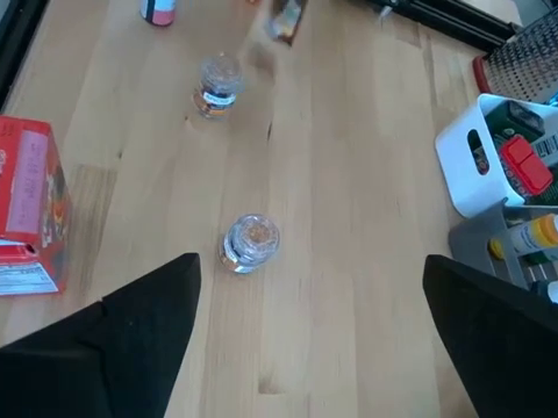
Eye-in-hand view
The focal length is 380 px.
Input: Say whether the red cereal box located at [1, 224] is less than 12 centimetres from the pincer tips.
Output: No
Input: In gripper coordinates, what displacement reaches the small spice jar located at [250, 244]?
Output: Left by 3.4 centimetres / down by 7.4 centimetres / forward by 16.8 centimetres
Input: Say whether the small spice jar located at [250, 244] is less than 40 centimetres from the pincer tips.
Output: Yes
